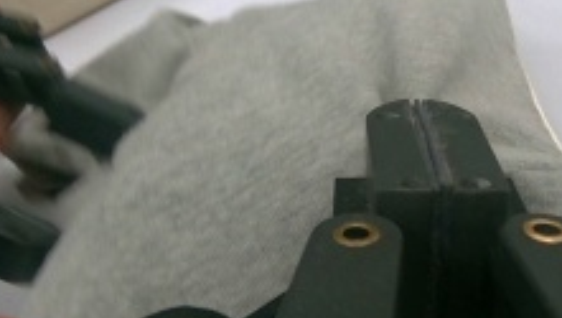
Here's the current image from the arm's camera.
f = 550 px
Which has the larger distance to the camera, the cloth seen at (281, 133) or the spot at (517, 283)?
I think the cloth seen at (281, 133).

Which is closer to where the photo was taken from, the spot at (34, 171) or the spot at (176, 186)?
Should be the spot at (176, 186).

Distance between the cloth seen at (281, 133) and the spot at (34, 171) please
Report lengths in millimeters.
It's about 154 millimetres.

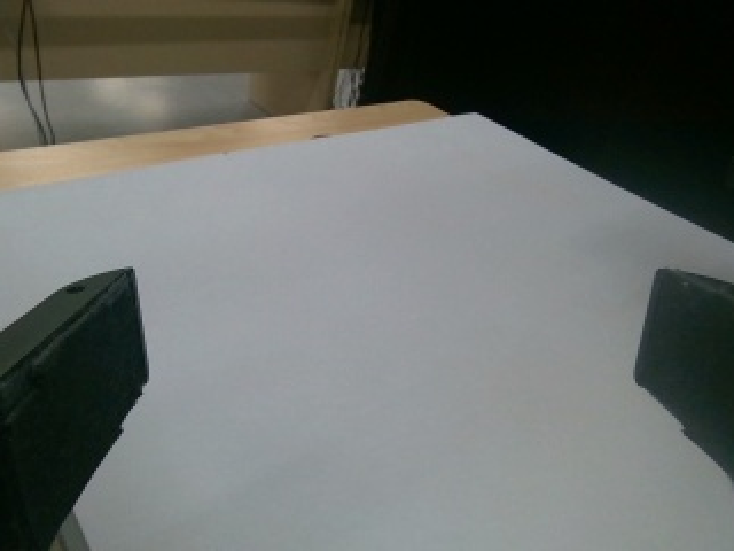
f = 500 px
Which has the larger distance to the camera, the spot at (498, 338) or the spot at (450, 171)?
I think the spot at (450, 171).

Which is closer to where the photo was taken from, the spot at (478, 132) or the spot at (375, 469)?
Should be the spot at (375, 469).

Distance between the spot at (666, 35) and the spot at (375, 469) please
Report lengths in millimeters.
It's about 974 millimetres.

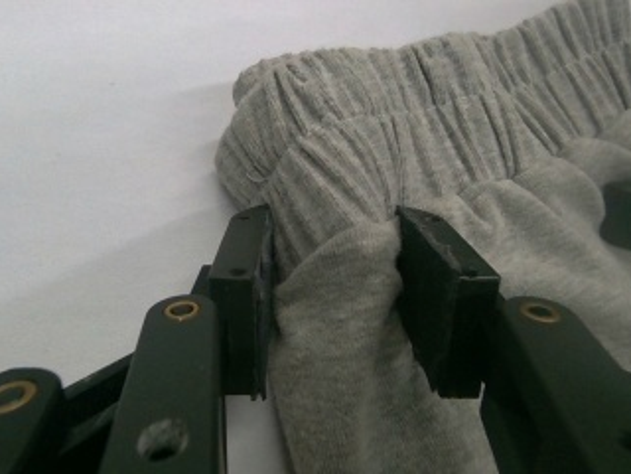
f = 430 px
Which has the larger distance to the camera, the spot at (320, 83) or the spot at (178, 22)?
I think the spot at (178, 22).

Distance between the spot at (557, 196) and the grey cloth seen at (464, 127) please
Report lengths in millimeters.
It's about 28 millimetres.

